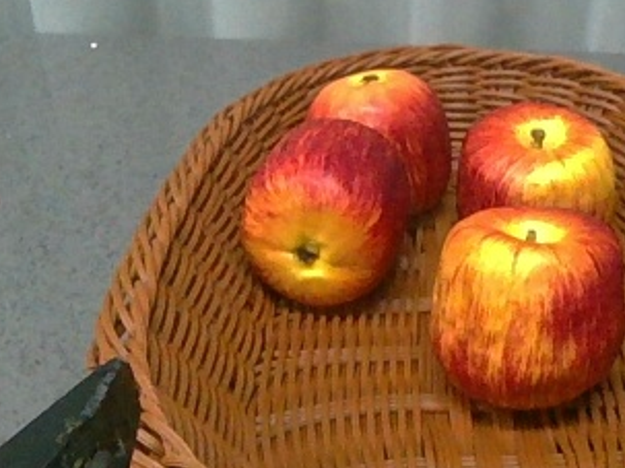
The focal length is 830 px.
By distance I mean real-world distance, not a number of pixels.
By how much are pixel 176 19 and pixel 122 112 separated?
0.189 meters

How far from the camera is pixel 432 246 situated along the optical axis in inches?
14.99

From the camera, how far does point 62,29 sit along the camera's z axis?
69.7 cm

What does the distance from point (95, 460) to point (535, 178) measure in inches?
10.36

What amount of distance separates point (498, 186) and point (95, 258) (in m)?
0.196

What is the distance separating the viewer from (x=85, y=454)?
0.287ft

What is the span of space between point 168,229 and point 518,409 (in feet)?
0.464

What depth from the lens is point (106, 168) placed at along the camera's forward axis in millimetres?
484

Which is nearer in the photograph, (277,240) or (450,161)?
(277,240)

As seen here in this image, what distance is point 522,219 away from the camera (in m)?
0.274

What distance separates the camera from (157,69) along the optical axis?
622 mm

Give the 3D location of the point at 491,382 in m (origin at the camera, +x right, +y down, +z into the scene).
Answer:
(0.059, 0.048, 0.267)

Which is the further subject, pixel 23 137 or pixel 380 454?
pixel 23 137

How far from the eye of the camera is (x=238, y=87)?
23.07 inches

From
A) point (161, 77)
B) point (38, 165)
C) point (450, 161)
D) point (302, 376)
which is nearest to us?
point (302, 376)

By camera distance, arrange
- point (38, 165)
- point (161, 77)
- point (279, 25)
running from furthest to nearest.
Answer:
point (279, 25) → point (161, 77) → point (38, 165)

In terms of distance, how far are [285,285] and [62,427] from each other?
0.245 m

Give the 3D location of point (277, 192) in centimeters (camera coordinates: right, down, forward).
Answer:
(-1.3, -1.6, 31.5)

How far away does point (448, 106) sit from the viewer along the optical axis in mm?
444

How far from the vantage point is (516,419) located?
0.286 meters

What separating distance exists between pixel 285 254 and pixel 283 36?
397 mm

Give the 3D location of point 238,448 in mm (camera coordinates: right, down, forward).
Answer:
(-23, 69, 272)

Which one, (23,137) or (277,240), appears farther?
(23,137)
